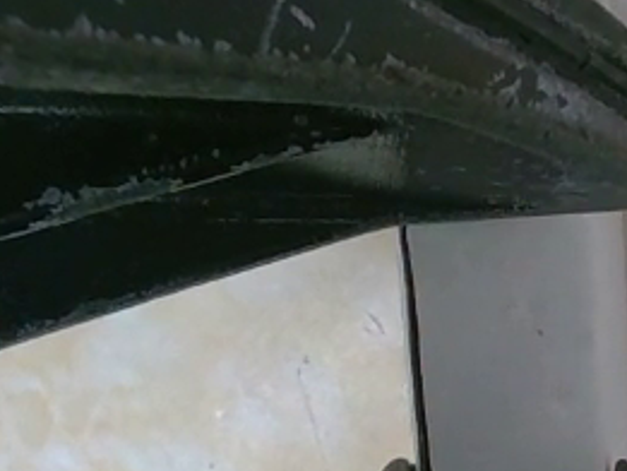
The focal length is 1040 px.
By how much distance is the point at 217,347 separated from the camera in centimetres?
22.2

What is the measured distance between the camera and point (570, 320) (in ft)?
0.408

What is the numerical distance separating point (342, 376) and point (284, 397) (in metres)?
0.013

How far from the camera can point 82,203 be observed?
0.271 ft

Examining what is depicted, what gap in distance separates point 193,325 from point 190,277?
11.9 centimetres

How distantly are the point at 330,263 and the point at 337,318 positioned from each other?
0.011 meters

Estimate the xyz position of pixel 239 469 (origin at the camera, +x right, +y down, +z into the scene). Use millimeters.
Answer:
(-15, 49, 222)

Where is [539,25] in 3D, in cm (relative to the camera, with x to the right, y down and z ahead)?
(1.8, -1.7, 8.5)

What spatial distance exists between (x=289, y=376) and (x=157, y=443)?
0.107ft

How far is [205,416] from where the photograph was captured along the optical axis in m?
0.224

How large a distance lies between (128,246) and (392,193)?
25 millimetres

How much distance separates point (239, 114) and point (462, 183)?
24 millimetres

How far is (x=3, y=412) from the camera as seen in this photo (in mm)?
238

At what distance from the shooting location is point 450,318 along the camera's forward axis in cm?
11.8

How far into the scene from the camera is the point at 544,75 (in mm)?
84

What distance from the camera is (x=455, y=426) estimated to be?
117 millimetres

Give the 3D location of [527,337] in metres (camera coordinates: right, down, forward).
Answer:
(0.025, 0.012, 0.122)

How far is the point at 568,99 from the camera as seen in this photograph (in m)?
0.086
